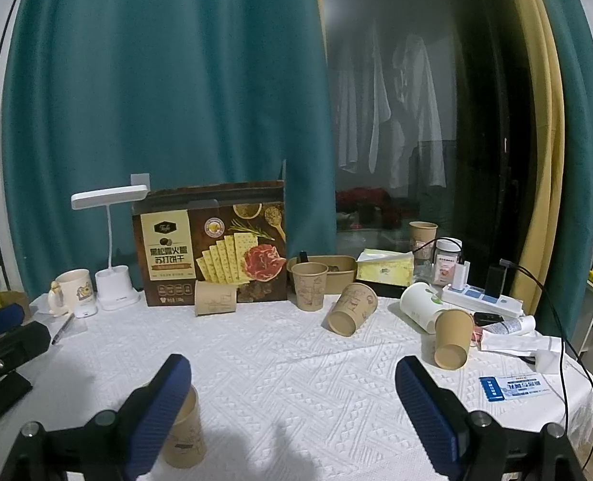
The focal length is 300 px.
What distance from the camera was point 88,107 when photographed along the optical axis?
21.78 inches

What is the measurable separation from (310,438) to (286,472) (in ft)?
0.179

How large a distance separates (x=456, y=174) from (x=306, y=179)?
0.887 metres

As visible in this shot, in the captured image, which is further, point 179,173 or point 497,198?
point 497,198

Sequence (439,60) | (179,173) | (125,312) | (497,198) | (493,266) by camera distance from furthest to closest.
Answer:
(439,60) → (497,198) → (179,173) → (125,312) → (493,266)

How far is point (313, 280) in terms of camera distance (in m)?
0.561

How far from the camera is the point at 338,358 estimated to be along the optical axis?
1.387 ft

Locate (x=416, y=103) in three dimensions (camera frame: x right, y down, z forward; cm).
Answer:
(59.9, -70.6, 128.0)

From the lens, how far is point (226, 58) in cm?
60.0

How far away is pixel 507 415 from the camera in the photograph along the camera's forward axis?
0.836 ft

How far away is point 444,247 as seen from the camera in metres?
0.637

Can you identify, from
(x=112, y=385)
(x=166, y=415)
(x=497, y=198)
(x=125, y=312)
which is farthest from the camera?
(x=497, y=198)

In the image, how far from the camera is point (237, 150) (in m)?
0.684

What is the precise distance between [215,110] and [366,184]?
2.381 feet

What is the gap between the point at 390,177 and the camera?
4.068ft

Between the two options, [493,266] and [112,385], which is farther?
[493,266]

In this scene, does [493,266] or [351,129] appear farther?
[351,129]

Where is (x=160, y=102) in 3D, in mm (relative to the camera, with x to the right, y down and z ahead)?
(-317, -340, 592)

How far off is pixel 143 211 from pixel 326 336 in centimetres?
44.5

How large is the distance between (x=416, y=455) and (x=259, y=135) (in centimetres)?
68.2

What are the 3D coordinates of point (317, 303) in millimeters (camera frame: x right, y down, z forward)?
(43, 127, 581)

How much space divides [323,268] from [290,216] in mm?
164

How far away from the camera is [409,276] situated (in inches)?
23.10
